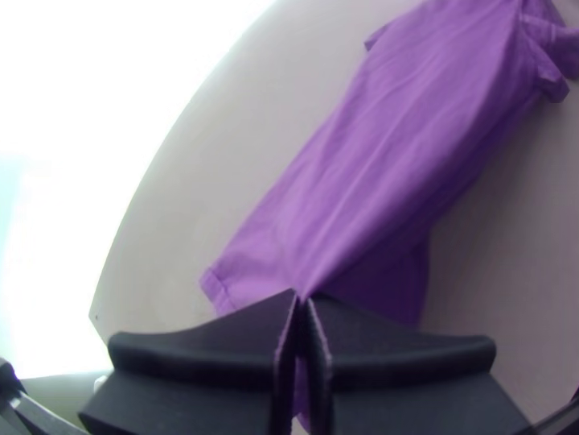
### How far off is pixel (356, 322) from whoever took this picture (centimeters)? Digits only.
6.5

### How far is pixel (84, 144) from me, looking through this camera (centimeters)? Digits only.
34.0

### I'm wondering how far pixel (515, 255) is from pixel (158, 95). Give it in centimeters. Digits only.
52.4

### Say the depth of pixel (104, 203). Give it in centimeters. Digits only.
41.5

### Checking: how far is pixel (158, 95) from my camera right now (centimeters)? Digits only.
39.8

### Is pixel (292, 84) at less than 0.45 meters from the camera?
Yes

